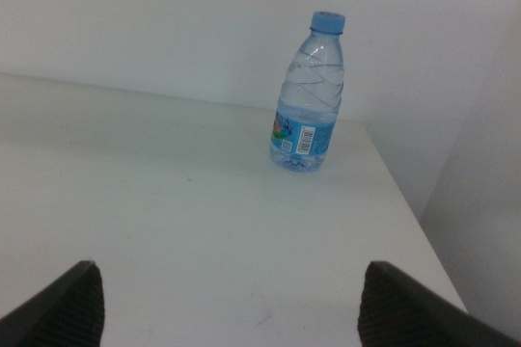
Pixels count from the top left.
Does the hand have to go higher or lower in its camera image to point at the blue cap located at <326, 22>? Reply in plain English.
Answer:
Up, toward the blue cap located at <326, 22>.
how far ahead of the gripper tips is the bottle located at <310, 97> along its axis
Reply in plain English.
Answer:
34.6 centimetres from the fingertips.
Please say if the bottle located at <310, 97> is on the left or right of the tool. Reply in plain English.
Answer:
Right for the bottle located at <310, 97>.
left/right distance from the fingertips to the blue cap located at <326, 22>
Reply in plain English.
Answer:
10.2 centimetres right to line up with the blue cap located at <326, 22>.
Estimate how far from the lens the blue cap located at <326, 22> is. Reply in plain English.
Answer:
I'd say 42.1 centimetres.
